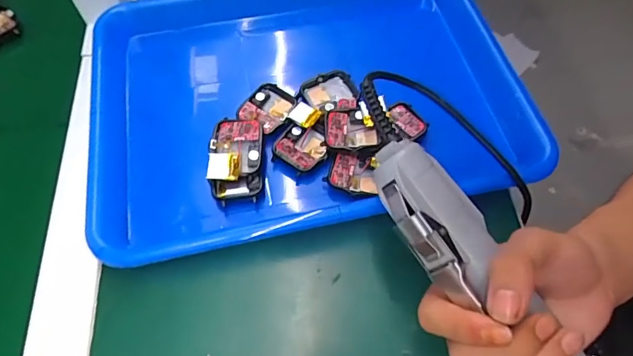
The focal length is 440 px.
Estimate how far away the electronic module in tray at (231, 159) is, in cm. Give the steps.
Endpoints: (234, 119), (234, 198)
Real size ~ 5.8 cm
Size in pixels = 198 - 119 = 79 px
Distance from the camera = focal length * real size / size in pixels = 440 * 5.8 / 79 = 32.3 cm
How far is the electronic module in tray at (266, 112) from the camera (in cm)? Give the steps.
Endpoints: (289, 93), (263, 133)
Real size ~ 3.8 cm
Size in pixels = sqrt((289 - 263)**2 + (133 - 93)**2) = 48 px
Distance from the camera = focal length * real size / size in pixels = 440 * 3.8 / 48 = 34.8 cm
